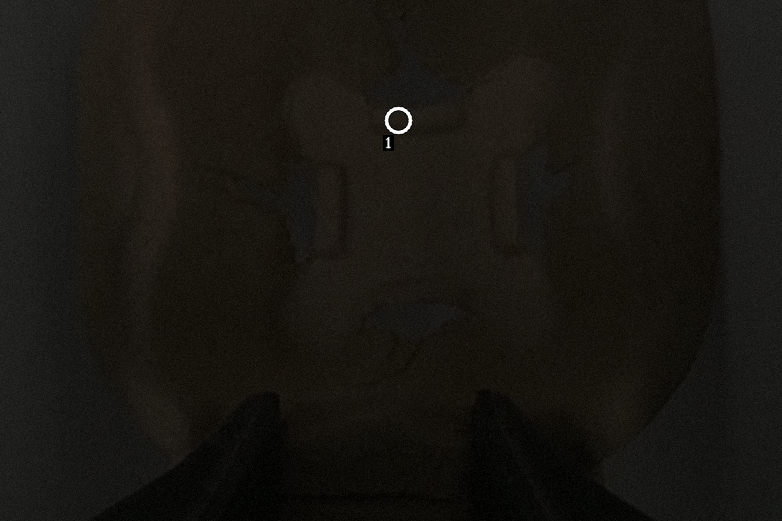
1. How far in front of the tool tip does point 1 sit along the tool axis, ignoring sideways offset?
6.2 centimetres
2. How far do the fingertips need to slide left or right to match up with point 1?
Right 0.3 centimetres
